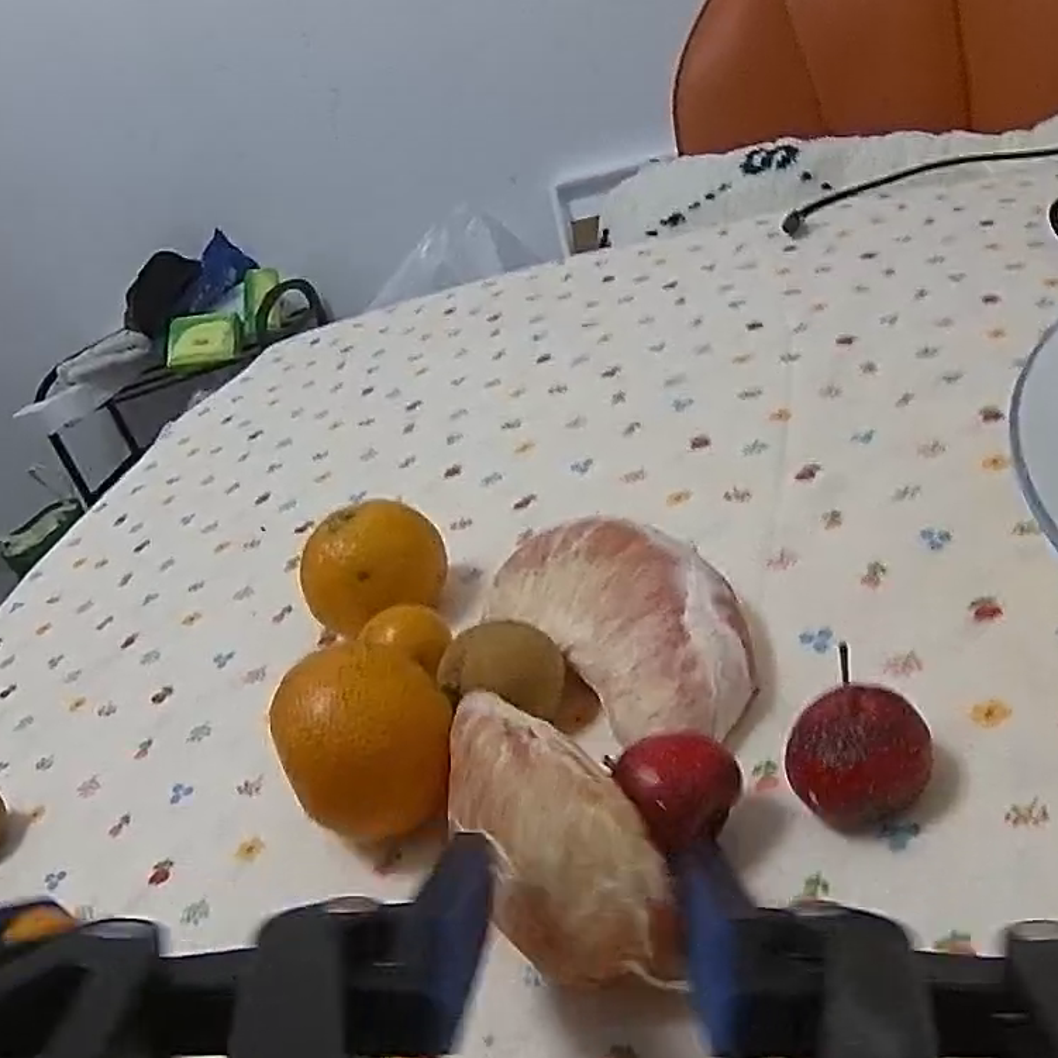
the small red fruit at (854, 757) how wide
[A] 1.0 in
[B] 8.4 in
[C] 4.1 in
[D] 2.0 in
[A]
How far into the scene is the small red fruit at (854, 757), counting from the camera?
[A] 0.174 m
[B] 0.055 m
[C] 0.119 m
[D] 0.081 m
[A]
